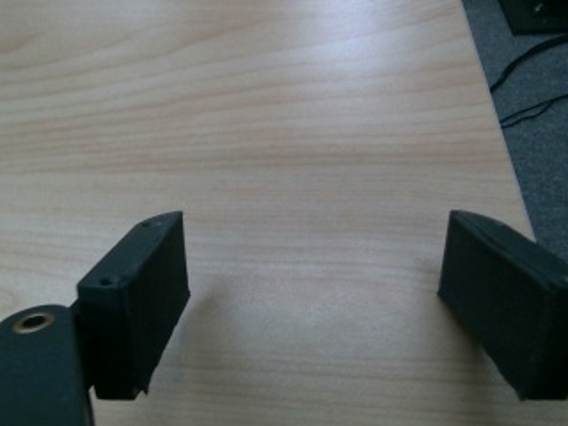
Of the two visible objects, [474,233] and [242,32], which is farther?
[242,32]

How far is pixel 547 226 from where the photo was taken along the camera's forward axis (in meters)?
0.887

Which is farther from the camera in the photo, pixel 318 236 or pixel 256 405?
pixel 318 236

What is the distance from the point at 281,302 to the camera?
0.108 m

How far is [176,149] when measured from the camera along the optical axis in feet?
0.459

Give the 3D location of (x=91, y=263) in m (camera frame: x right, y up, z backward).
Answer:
(-0.060, -0.016, -0.119)

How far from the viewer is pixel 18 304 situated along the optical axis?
0.376 feet

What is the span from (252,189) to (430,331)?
2.68 inches

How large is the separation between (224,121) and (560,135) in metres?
1.160

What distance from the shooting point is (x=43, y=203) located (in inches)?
5.22

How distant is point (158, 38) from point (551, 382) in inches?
7.33

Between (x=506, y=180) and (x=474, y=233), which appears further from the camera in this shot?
(x=506, y=180)

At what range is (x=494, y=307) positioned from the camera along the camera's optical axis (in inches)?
2.84

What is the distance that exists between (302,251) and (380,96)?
0.069 metres

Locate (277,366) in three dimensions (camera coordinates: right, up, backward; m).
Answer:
(-0.002, -0.039, -0.099)

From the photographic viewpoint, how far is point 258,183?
12.9cm

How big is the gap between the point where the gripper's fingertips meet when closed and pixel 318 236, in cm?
0.5

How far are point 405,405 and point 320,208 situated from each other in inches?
2.32

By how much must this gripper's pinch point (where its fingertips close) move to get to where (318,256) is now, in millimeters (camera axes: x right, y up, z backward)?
(2, -6, -1)

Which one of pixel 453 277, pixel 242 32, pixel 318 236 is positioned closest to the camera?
pixel 453 277

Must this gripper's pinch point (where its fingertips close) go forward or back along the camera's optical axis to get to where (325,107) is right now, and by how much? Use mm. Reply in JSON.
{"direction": "forward", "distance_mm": 32}

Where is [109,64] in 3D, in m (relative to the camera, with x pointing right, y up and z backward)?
(-0.077, 0.066, -0.169)

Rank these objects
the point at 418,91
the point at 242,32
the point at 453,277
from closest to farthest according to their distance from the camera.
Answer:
the point at 453,277 → the point at 418,91 → the point at 242,32

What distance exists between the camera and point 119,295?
0.205ft

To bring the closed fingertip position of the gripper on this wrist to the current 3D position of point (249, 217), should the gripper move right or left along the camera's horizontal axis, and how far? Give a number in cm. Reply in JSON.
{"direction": "left", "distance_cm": 2.0}

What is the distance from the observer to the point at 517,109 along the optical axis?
3.525 feet
